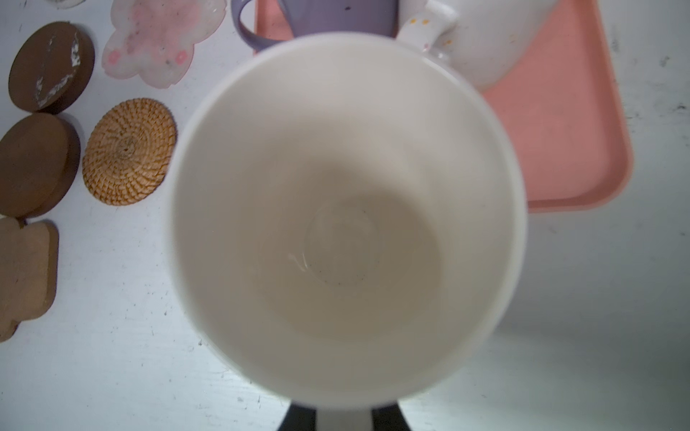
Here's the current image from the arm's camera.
how far between the surface at (x=98, y=321) and the surface at (x=70, y=190)
5.4 inches
how far between the surface at (x=64, y=153) and the surface at (x=66, y=203)
1.9 inches
how far between the surface at (x=120, y=411) and the surface at (x=188, y=42)
13.1 inches
What distance is the surface at (x=188, y=42) from the camera at?
10.1 inches
Looking at this photo, is the surface at (x=541, y=274) or the surface at (x=120, y=411) farther from where the picture was taken?
the surface at (x=120, y=411)
Tell me how far into the scene the surface at (x=66, y=203) sits, measured from the camera.
10.0 inches
